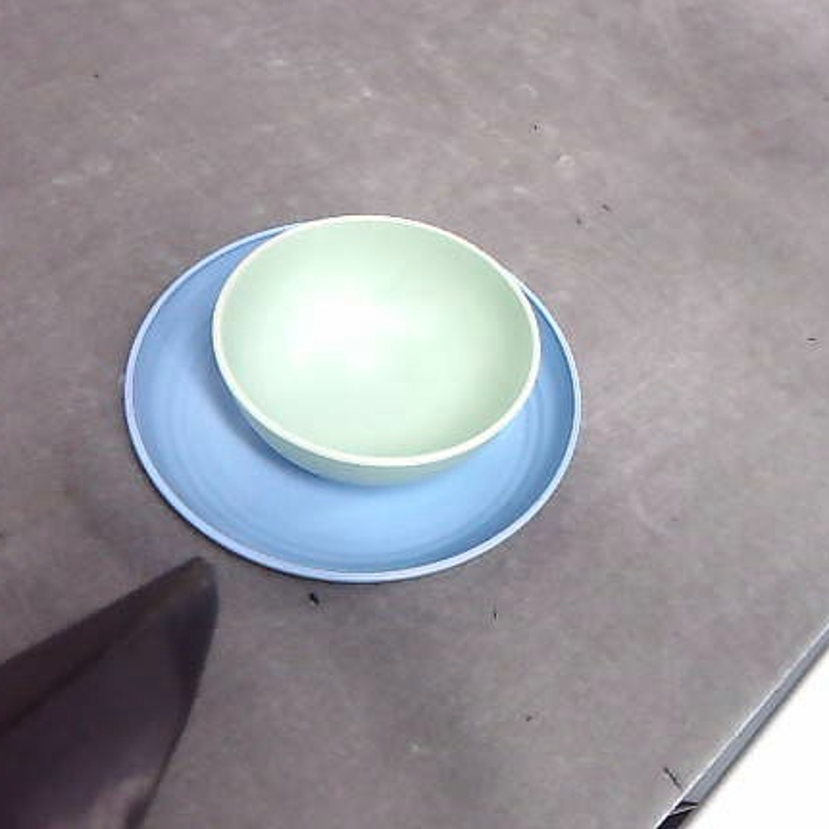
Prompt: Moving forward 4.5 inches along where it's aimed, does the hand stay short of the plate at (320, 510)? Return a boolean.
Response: True

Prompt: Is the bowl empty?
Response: Yes, it's empty.

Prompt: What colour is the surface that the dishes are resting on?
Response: The surface is grey.

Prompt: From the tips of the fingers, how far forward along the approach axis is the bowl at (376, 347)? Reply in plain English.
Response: Something like 12.0 inches.

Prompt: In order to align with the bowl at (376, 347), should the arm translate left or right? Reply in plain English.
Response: My answer: left.

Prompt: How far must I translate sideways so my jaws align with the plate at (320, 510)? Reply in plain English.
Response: From here, 3.8 inches left.

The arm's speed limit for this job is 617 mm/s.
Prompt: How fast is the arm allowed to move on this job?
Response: The arm may move at up to 617 mm/s.

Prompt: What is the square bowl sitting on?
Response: The bowl is round, not square; it's on a plate.

